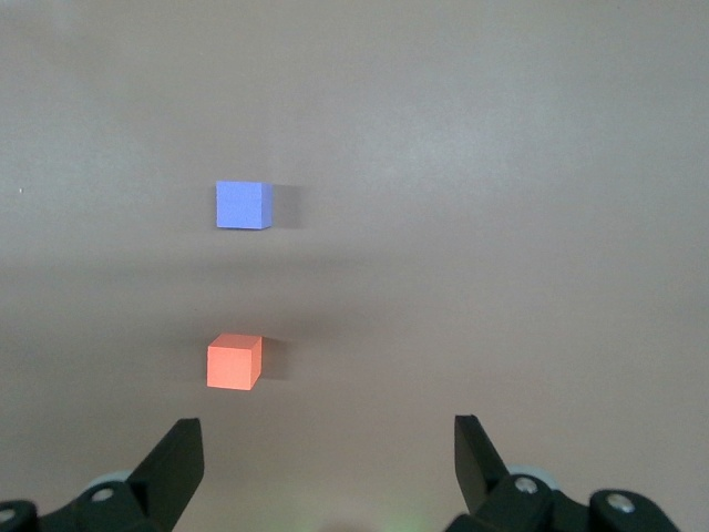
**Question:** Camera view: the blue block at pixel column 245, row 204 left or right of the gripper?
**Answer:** Left!

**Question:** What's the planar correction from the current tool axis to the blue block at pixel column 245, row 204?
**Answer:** Move the gripper 130 mm to the left and 95 mm up.

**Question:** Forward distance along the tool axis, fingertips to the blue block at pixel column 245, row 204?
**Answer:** About 403 mm along the axis.

